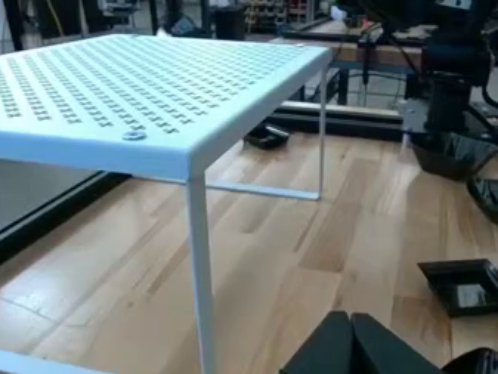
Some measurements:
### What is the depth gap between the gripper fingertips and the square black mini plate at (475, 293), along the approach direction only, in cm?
23.4 cm

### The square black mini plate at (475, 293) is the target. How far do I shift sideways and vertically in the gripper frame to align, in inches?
right by 4.4 in; down by 3.7 in

